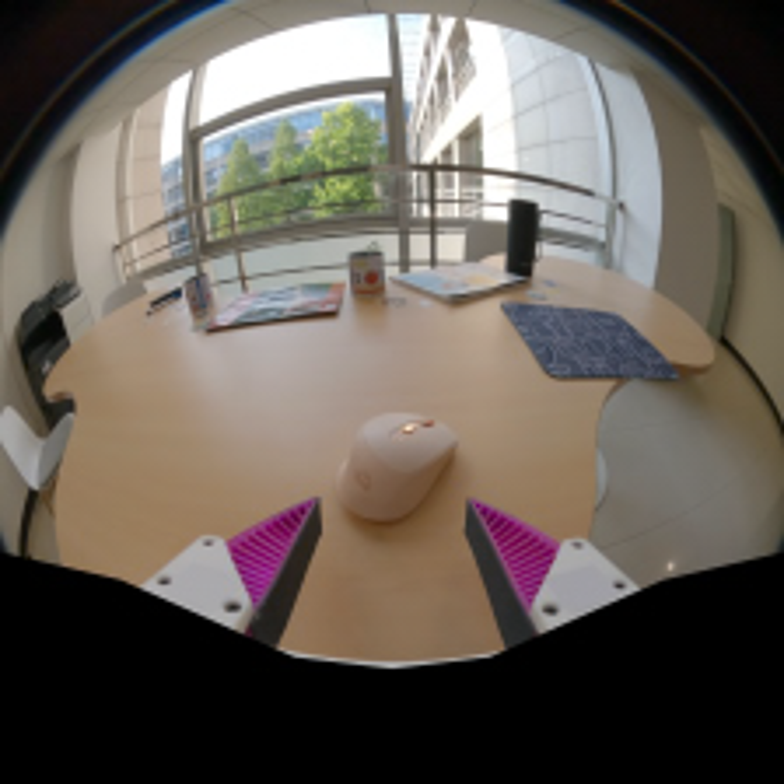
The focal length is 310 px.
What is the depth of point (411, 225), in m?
1.712
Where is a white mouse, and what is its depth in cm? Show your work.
Position in the image: (393, 460)
Edge pixels: (354, 439), (429, 489)
Apparent size = sqrt((429 - 354)**2 + (489 - 439)**2) = 90 px
Real size ~ 6.7 cm
Depth = focal length * real size / apparent size = 310 * 6.7 / 90 = 23.1 cm
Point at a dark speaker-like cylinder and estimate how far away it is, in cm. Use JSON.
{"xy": [523, 215], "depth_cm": 62.9}
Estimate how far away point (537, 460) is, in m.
0.249
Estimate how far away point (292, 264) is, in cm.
188.1
